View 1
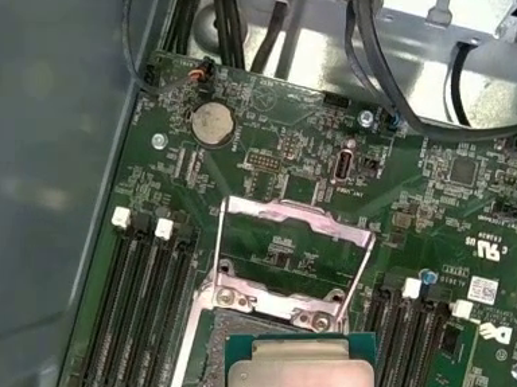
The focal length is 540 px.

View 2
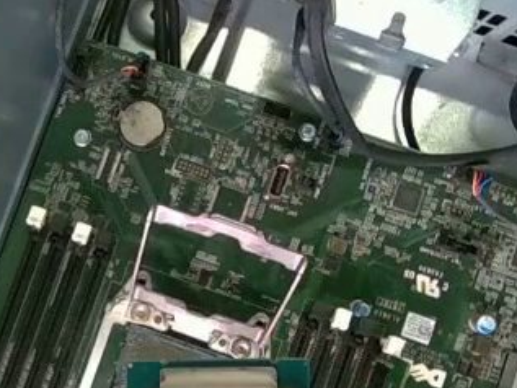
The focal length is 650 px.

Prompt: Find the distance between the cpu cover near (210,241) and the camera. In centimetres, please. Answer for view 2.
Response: 28.6 cm

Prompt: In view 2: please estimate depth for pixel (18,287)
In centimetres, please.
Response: 27.4 cm

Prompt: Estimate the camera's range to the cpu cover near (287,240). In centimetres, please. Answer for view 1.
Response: 25.6 cm

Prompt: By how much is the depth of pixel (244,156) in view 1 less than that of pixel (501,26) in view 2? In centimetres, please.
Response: 4.1 cm

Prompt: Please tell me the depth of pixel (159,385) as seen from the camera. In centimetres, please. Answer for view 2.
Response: 15.7 cm

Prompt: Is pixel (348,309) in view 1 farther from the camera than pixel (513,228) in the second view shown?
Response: No

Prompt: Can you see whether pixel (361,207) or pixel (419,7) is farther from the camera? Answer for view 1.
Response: Pixel (361,207)

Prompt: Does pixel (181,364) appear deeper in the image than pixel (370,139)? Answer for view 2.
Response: No

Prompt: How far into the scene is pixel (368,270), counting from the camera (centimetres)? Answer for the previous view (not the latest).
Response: 25.3 cm

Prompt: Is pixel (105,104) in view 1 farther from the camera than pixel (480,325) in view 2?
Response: No

